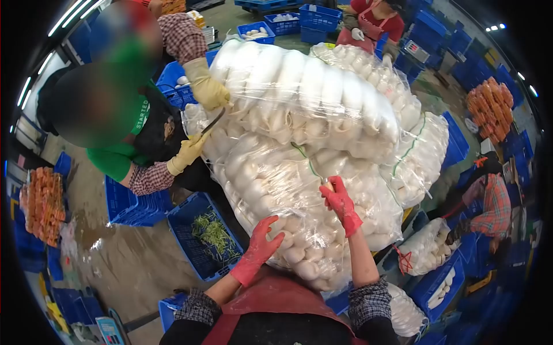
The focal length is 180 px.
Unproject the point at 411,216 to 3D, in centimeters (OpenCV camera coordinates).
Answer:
(122.6, 37.4, 124.5)

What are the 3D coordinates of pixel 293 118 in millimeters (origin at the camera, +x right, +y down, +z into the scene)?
(54, -194, 584)

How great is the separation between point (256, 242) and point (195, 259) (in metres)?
1.00

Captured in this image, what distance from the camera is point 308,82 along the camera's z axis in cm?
49.4

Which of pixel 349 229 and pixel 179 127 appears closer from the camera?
pixel 349 229

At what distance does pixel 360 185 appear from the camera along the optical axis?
0.61m

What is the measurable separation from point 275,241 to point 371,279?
284mm

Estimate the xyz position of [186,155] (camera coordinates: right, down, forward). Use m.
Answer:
(-0.287, -0.063, 0.506)

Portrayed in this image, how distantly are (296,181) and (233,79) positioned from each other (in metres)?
0.40

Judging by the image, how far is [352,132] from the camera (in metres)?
0.51

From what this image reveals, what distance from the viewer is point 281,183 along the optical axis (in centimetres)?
59.7

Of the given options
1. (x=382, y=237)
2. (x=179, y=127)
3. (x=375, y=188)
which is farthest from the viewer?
(x=179, y=127)

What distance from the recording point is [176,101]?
3.487ft

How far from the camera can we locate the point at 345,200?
0.43 metres

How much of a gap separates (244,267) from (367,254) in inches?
12.48

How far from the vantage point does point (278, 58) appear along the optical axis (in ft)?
1.58

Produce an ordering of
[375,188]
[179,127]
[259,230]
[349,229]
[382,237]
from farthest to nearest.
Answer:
[179,127], [375,188], [382,237], [259,230], [349,229]

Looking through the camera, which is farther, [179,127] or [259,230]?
[179,127]

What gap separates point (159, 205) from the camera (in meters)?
1.21

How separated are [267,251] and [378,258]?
1.39m

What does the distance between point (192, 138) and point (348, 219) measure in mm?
524

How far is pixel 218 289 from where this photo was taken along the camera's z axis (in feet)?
1.20

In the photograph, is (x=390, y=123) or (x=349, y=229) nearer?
(x=349, y=229)
